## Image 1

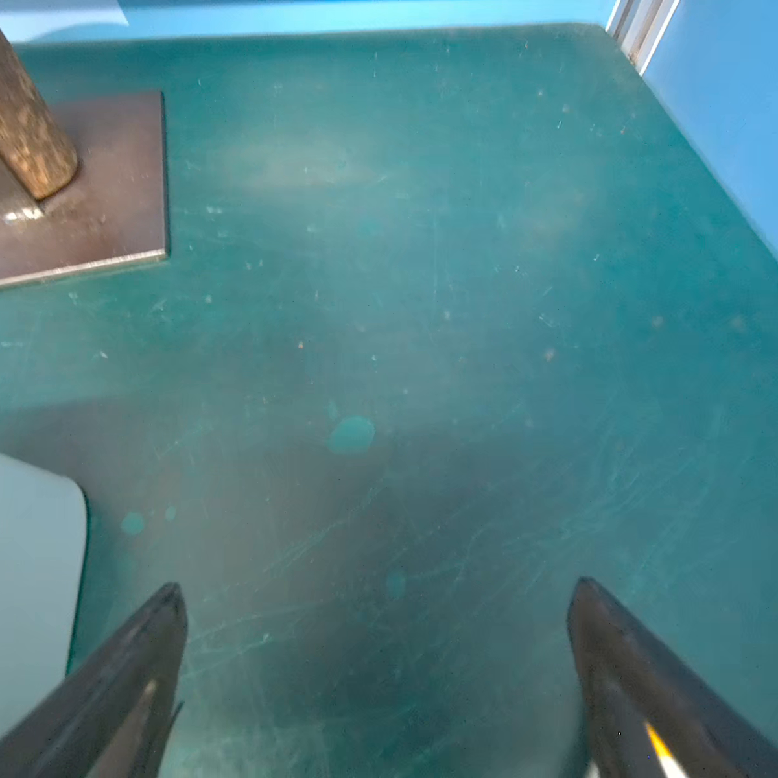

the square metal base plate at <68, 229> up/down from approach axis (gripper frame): 47 millimetres up
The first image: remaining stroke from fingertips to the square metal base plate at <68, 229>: 176 millimetres
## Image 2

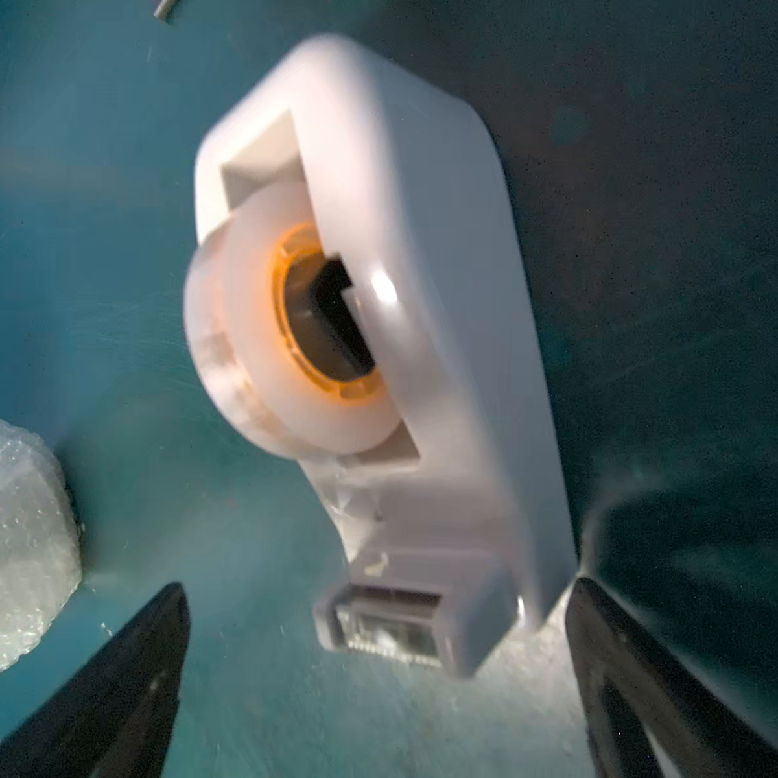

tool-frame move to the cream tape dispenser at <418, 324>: 8 millimetres right, 62 millimetres up and 5 millimetres forward
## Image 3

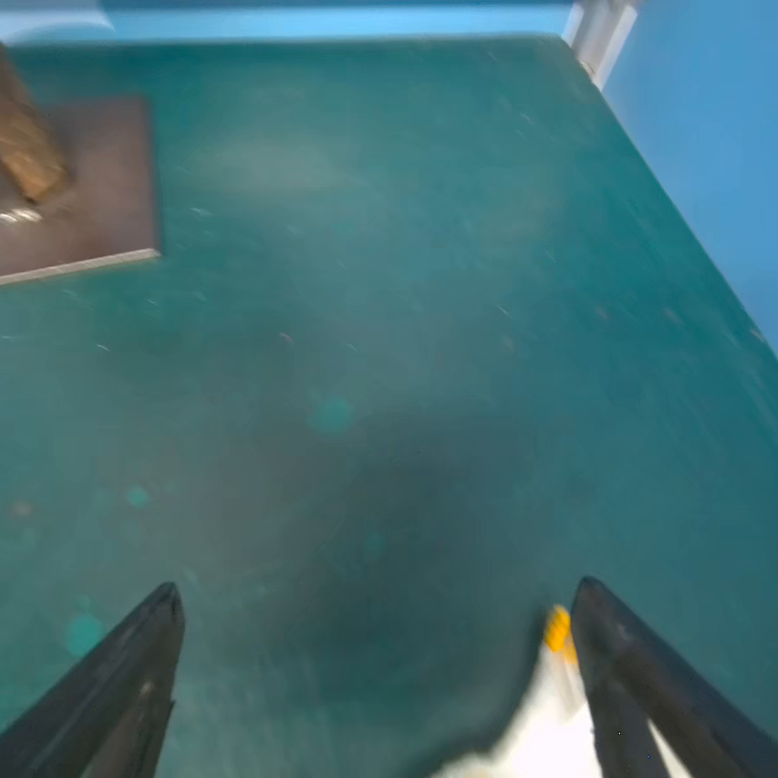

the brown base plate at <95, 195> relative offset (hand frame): 168 millimetres left, 59 millimetres up and 219 millimetres forward
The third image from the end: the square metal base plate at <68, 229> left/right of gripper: Left
